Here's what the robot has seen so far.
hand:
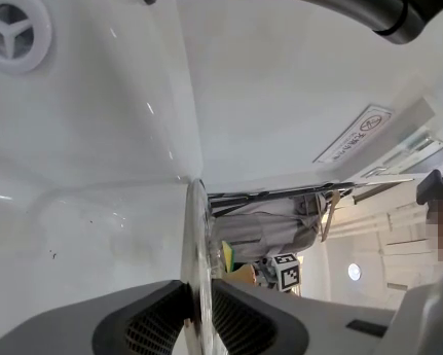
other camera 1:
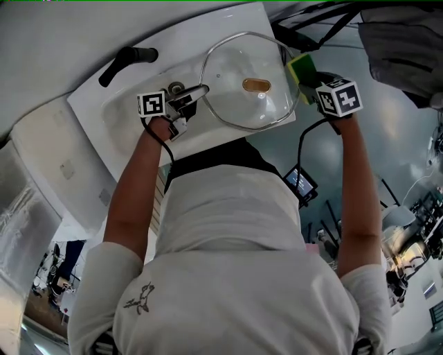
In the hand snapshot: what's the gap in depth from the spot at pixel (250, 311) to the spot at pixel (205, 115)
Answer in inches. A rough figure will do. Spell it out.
Seven inches.
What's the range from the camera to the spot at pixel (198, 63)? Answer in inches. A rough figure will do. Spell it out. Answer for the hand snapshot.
Six inches.
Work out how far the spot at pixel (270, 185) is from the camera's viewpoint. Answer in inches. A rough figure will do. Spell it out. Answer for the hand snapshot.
Twenty-two inches.
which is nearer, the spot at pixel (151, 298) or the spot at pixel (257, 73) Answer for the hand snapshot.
The spot at pixel (151, 298).
